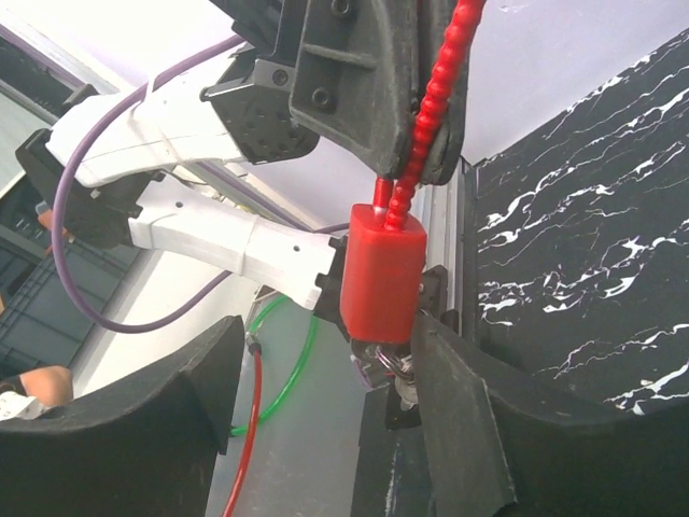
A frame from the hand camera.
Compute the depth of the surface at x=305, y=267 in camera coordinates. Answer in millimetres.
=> 448 mm.
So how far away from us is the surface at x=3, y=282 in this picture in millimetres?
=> 2288 mm.
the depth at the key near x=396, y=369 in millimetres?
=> 518 mm.
